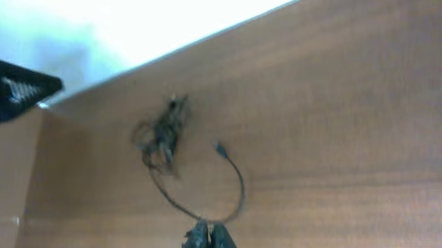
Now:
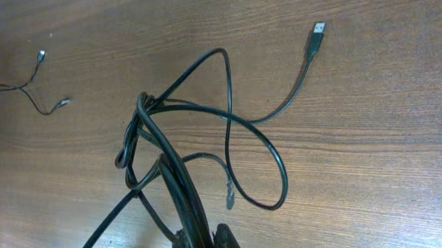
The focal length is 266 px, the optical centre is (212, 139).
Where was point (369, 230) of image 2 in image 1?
out of view
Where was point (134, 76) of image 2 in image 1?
[195, 145]
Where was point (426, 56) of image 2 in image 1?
[438, 112]
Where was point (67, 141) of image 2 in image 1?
[130, 204]
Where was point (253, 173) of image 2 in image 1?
[307, 219]
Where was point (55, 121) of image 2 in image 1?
[121, 188]
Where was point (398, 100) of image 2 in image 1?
[424, 146]
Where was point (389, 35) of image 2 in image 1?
[404, 100]
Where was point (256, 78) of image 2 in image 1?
[301, 139]
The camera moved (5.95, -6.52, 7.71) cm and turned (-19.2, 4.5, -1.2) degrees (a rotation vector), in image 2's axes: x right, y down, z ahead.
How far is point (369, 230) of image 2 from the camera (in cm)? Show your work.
Match in image 1: out of view, so can't triangulate
Depth by eye: about 31.4 cm
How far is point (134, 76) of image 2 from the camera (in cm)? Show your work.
Match in image 1: (195, 145)
Lens distortion: small
Without the rotation = (195, 145) rotated by (19.2, -4.5, 1.2) degrees = (173, 52)
Parallax in x = 173 - 134 = 39 px
Pixels from centre = 173 - 212 = -39 px
Depth = (focal length * move right - pixels from centre * move ahead) / parallax = (266 * 5.95 - (-39) * 7.71) / 39 = (1582.7 - (-300.69)) / 39 = 1883.39 / 39 = 48.3 cm
